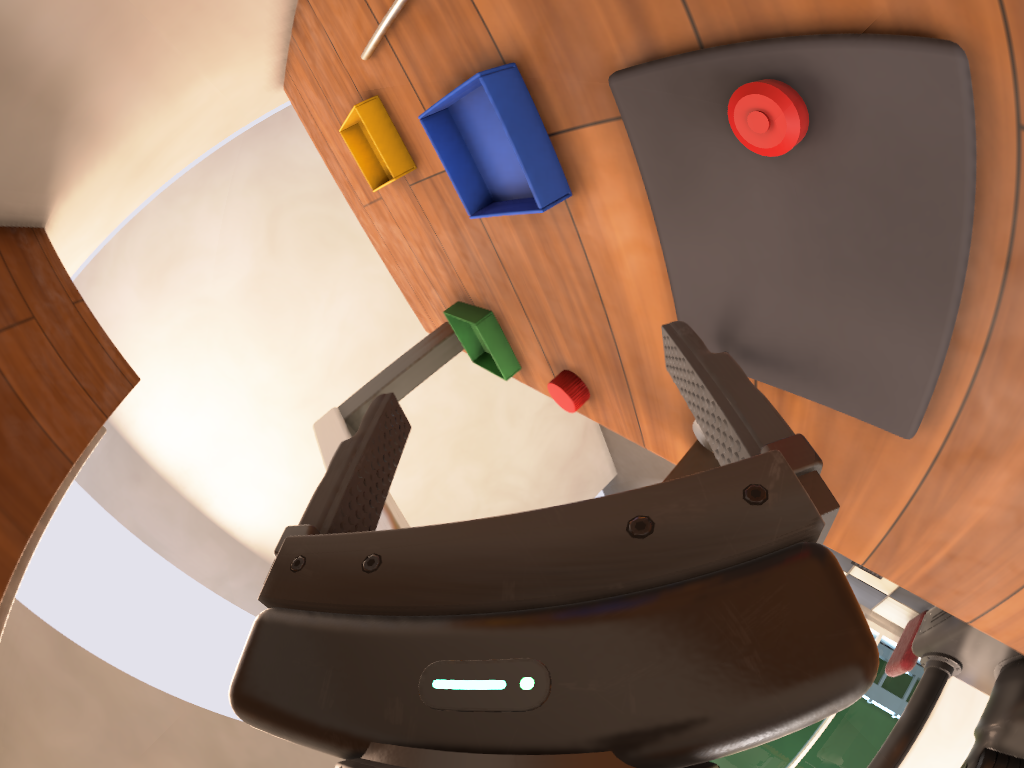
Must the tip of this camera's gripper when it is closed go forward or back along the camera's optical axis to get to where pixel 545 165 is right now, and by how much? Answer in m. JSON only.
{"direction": "forward", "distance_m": 0.066}

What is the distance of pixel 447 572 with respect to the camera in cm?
6.1

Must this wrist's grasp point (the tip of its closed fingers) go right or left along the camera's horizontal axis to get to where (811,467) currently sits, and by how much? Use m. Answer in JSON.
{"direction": "right", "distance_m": 0.059}

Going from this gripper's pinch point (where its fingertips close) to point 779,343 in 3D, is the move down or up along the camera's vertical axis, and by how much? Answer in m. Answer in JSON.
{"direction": "up", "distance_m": 0.019}

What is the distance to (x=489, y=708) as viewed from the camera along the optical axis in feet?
0.126

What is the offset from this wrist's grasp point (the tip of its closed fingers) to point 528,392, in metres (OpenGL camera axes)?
(0.097, -0.055, -2.267)

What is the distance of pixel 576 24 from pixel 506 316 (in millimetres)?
349

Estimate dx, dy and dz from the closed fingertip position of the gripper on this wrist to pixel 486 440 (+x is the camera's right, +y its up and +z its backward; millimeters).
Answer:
(-161, -346, -2198)

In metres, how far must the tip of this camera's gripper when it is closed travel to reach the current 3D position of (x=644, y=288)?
0.142

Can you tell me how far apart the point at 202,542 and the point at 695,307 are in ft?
7.680

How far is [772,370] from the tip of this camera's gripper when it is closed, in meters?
0.141

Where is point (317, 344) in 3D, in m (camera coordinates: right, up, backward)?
(-0.887, 0.180, -1.621)

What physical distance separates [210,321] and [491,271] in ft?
5.084

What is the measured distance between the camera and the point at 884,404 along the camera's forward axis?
0.416ft

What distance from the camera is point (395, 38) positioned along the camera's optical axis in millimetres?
232

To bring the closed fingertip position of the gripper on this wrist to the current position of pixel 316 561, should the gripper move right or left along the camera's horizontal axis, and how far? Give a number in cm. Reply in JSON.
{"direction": "left", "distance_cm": 4.8}

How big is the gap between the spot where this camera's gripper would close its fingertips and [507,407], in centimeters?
221.5

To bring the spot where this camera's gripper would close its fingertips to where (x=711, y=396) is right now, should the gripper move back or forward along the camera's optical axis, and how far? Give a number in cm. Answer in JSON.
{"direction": "back", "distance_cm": 5.6}

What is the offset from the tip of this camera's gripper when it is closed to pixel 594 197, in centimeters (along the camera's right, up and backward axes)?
(4.7, 11.8, -7.2)

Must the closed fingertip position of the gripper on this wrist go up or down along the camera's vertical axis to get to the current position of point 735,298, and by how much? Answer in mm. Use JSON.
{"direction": "up", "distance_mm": 43}
